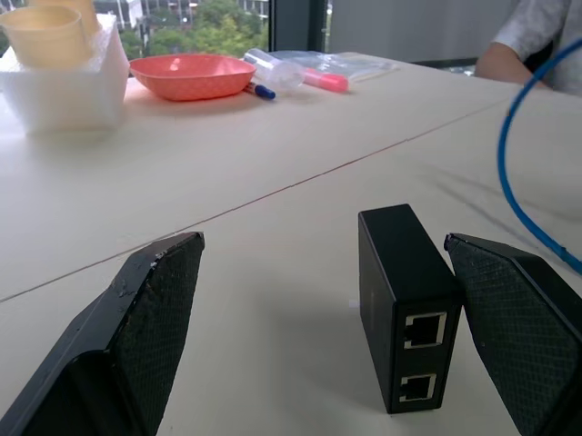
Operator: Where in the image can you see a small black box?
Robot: (401, 304)
